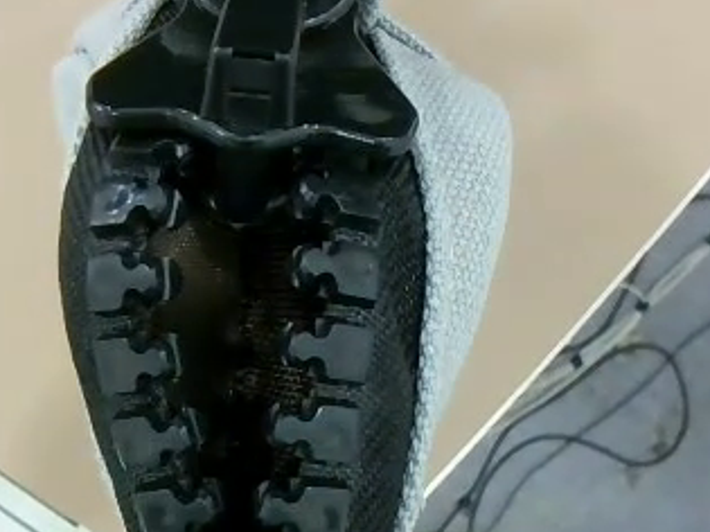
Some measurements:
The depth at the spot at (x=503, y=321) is 40.5 centimetres.
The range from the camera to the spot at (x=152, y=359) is 8.1 centimetres.
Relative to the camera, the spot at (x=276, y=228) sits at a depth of 8.9 centimetres.
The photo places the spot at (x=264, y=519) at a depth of 8.1 centimetres.
